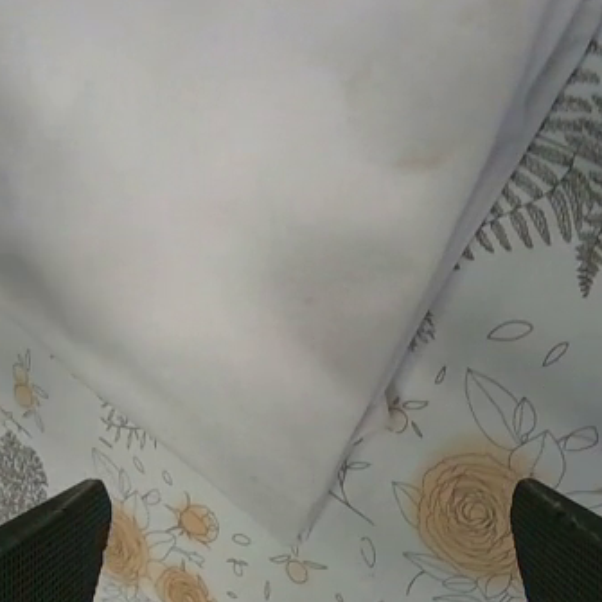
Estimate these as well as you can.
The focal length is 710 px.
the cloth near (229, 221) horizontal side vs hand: left
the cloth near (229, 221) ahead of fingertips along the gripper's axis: 0.09 m
